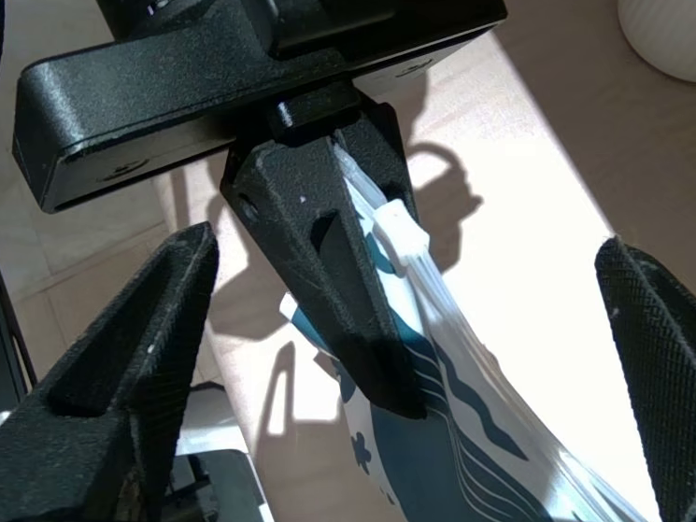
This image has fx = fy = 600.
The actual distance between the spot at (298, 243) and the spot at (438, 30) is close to 0.07 metres.
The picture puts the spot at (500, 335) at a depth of 0.28 metres.
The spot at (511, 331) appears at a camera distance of 0.28 metres.
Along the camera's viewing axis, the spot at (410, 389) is 0.15 metres out.
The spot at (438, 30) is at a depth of 0.16 metres.
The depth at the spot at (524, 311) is 0.29 metres.
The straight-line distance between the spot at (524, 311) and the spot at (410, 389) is 0.15 metres.
